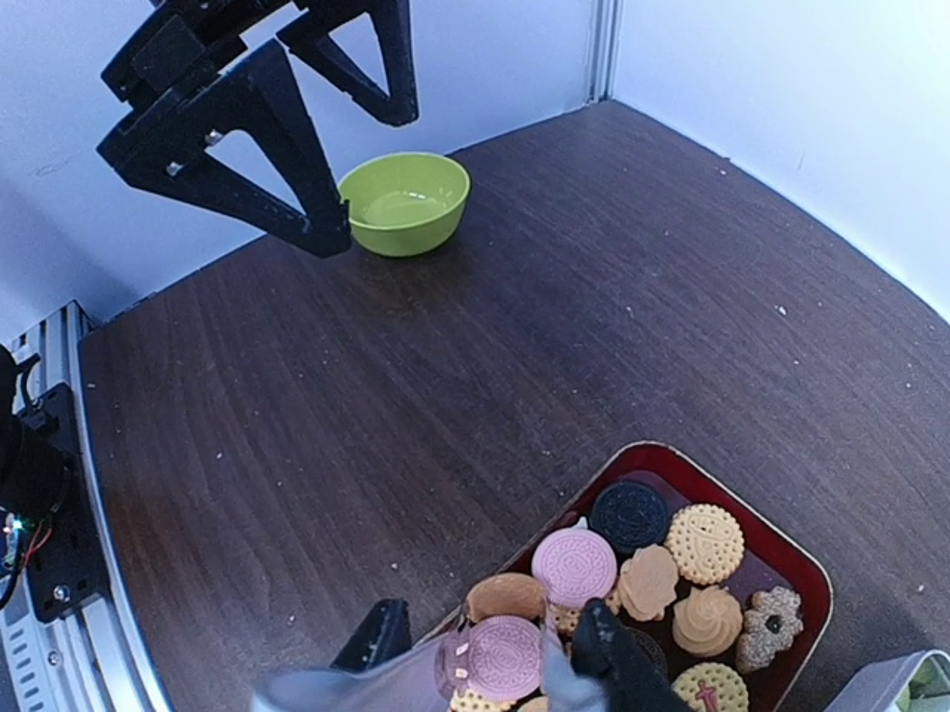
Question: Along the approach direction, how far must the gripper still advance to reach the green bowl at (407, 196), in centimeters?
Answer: 39.9 centimeters

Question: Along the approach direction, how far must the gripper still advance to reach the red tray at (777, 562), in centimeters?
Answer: 11.3 centimeters

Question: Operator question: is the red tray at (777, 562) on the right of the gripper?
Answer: Yep

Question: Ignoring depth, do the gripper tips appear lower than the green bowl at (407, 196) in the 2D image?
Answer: Yep

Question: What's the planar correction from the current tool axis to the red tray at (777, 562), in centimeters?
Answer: Right 17.2 centimeters, down 12.5 centimeters

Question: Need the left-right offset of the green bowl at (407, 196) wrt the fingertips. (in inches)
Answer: Left 2.8 inches

